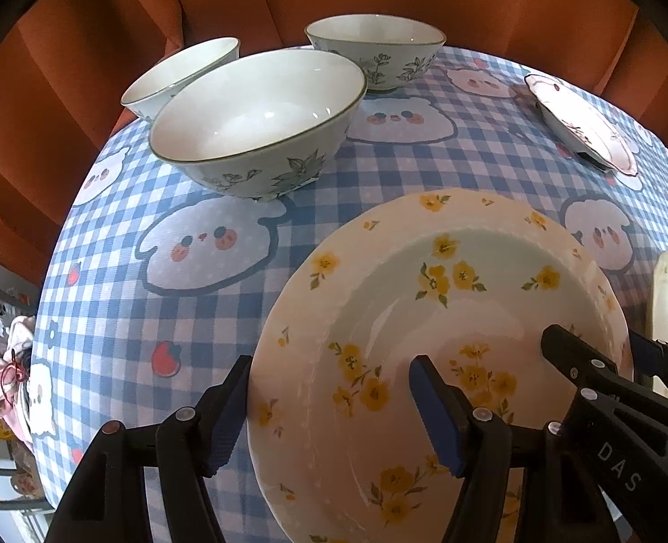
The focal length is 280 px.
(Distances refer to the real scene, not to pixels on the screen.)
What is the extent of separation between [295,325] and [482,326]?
0.091m

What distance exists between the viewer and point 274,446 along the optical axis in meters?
0.085

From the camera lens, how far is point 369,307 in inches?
4.57

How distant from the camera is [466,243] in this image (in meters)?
0.120

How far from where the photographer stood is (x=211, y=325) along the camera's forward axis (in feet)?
0.479

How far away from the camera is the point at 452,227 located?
0.386 ft

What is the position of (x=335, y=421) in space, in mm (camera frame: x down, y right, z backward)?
(60, 1, -99)

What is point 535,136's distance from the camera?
0.663 ft

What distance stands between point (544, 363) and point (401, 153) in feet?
0.555

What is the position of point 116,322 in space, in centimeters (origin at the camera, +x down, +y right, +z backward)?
(3.4, -15.6, -15.1)

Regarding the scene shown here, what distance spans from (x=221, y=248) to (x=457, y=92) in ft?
0.914

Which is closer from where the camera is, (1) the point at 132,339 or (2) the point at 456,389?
(2) the point at 456,389

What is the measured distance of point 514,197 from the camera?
0.170m

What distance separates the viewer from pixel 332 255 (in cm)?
11.8

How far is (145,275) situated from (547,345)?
0.819 feet

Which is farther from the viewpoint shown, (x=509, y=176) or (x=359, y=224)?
(x=509, y=176)

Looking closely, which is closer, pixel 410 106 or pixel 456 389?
pixel 456 389
